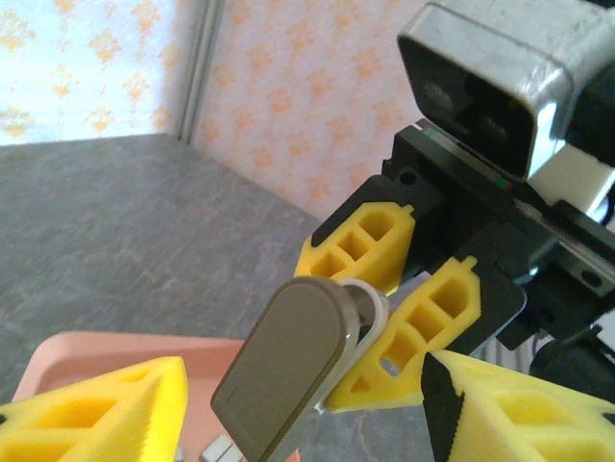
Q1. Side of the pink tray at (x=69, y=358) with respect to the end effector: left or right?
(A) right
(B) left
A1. (B) left

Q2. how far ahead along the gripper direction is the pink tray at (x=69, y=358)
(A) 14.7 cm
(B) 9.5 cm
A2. (A) 14.7 cm

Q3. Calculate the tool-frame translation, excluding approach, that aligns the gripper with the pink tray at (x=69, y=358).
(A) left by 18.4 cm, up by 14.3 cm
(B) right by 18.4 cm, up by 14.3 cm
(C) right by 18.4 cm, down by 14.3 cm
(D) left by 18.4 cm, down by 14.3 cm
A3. (D) left by 18.4 cm, down by 14.3 cm

